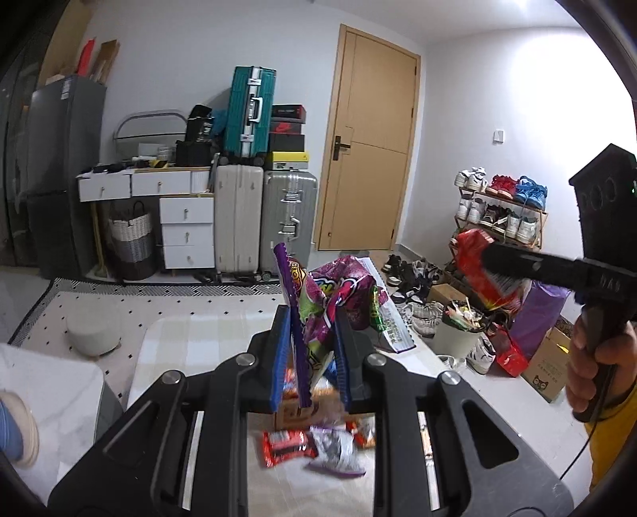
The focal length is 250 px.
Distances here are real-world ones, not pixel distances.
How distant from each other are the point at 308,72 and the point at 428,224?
8.182ft

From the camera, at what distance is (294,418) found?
0.419 m

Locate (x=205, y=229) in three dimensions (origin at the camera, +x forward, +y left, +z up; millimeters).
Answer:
(1841, 880, 181)

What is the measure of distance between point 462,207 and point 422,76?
2354mm

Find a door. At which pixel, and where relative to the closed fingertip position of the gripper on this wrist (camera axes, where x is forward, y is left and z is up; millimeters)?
[370, 151], offset (2824, -740, 1348)

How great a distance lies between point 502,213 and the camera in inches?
69.15

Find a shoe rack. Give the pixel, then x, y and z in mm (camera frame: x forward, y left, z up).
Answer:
(502,215), at (1744, -1731, 338)

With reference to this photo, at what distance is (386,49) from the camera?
7.887 ft

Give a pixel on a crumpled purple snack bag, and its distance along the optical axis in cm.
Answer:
(331,294), 13.2 cm

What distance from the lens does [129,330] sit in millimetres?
1226

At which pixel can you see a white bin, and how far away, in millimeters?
(458, 338), 1339 millimeters

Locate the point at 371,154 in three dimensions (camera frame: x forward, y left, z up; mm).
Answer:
(2974, -753, 1282)

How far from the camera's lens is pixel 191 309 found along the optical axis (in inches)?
63.13

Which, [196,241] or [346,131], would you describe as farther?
[346,131]

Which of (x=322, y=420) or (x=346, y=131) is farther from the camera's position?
(x=346, y=131)

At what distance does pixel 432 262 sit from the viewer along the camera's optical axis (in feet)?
9.853

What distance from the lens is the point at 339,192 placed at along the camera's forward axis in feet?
9.899

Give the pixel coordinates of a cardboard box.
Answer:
(295, 414)

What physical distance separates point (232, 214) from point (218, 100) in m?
1.167

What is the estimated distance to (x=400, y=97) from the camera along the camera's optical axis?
2.796 meters

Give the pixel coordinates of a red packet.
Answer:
(478, 275)

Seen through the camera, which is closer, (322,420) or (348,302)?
(348,302)

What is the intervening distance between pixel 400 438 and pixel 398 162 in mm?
3597
